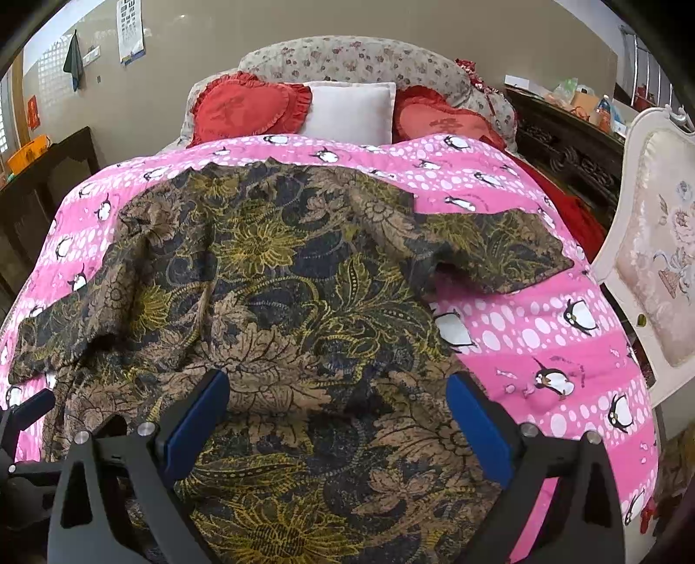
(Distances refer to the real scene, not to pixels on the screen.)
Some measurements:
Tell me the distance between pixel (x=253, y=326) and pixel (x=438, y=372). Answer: About 0.16 m apart.
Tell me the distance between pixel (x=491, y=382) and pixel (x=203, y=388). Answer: About 0.20 m apart.
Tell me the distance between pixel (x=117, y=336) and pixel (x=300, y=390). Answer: About 0.19 m apart.
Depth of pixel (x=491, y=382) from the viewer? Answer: I'd estimate 0.18 m.
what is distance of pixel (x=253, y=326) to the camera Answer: 0.22 m, roughly.
